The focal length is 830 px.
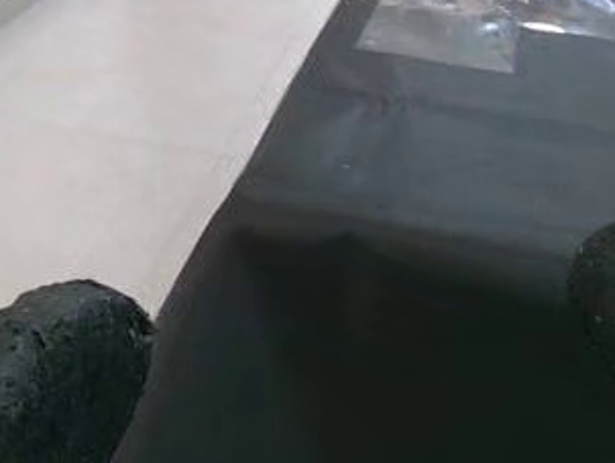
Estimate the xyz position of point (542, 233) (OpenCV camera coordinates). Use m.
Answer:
(0.064, 0.001, 0.224)

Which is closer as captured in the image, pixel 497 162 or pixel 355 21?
pixel 497 162

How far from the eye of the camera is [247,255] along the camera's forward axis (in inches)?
9.52

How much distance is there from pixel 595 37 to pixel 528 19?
0.027 meters

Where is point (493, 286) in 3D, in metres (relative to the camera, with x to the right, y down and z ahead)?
(0.051, 0.015, 0.229)

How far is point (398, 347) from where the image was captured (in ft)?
0.810

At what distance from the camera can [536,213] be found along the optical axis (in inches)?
9.10

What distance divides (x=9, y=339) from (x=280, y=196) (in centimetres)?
16.1

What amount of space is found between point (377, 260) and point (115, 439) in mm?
145

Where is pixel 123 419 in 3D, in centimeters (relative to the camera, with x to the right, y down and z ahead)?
(-2.2, 2.2, 10.0)

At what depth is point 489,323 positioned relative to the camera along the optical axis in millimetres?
234

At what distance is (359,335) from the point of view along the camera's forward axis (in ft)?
0.813

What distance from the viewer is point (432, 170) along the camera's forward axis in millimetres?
245

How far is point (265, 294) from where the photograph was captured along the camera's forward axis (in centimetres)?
24.6

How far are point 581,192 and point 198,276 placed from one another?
11.5 centimetres

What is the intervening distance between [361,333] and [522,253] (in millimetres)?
54

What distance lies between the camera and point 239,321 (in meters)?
0.251

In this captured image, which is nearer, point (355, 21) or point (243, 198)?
point (243, 198)

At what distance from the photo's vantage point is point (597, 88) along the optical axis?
0.948ft

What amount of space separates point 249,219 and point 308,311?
0.106ft
